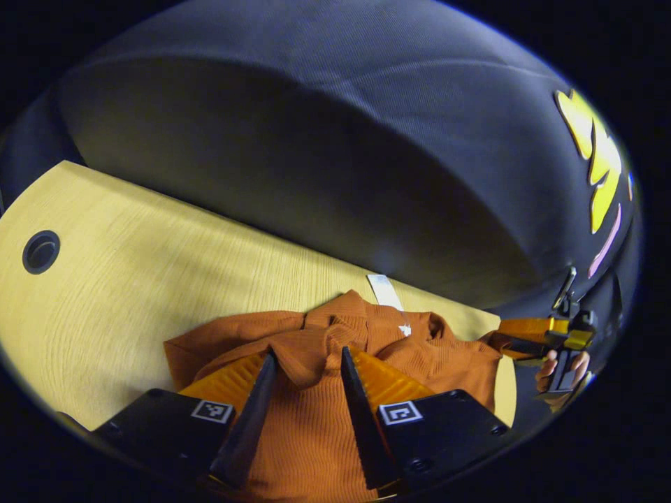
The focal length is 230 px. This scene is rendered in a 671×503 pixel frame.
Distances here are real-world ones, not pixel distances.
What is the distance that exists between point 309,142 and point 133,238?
6.53 inches

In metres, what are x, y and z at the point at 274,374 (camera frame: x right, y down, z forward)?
(-0.035, 0.083, 0.111)

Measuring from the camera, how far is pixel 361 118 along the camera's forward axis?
0.335ft

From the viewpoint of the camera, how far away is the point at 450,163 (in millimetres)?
124

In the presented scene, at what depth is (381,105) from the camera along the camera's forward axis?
0.305 feet

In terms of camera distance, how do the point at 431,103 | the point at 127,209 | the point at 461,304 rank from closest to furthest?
the point at 431,103 < the point at 127,209 < the point at 461,304

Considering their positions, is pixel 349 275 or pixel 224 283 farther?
pixel 349 275

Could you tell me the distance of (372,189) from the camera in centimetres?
15.5

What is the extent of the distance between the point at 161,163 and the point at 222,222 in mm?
90

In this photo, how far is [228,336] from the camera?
13.9cm

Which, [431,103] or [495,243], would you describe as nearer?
[431,103]

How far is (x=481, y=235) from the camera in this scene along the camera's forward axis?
7.63 inches

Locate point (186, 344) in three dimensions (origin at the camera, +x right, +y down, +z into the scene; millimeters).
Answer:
(-103, 75, 119)

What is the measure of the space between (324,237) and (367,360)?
14.1cm

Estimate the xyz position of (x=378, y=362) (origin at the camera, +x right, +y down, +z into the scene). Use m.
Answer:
(0.026, 0.072, 0.112)

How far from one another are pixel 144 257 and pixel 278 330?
131mm

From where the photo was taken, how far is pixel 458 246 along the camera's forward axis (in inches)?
8.45

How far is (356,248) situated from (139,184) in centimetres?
24.5

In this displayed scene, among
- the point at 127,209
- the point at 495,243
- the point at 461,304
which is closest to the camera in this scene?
the point at 127,209

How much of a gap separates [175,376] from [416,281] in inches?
12.20

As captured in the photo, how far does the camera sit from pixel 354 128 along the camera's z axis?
0.11 metres

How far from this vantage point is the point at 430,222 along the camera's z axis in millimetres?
183

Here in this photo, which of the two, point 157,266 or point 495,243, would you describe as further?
point 495,243
